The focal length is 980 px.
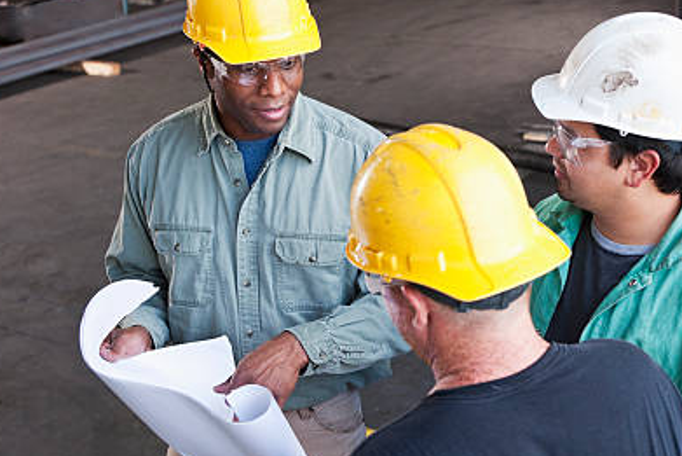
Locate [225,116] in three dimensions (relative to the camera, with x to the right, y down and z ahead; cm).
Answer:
(-29, -28, 245)

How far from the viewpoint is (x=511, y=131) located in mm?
7752

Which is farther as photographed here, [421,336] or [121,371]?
[121,371]

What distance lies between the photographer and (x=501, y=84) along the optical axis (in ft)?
29.5

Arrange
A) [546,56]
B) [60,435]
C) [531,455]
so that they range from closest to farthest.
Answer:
[531,455] < [60,435] < [546,56]

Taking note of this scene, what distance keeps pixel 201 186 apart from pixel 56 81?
820cm

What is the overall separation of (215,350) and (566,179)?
87cm

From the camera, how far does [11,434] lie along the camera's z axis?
4.31 m

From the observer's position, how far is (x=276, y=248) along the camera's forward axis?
240 cm

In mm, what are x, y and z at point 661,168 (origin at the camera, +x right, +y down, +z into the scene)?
(679, -126, 2070)

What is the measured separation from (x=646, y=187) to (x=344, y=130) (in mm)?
771

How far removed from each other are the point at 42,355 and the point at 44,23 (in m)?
7.19

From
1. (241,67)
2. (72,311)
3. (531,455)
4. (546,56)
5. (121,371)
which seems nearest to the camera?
(531,455)

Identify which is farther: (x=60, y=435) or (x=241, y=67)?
(x=60, y=435)

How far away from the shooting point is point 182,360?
216cm

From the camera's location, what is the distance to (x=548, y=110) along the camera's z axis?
2168mm

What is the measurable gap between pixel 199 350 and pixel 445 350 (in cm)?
87

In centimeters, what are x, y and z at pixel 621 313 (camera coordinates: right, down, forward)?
(60, 18, 209)

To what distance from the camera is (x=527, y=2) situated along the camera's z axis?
40.5 feet

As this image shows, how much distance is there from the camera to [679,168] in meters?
2.07

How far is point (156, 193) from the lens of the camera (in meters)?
2.47

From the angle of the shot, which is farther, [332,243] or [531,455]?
[332,243]

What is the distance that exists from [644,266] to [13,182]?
19.8 feet
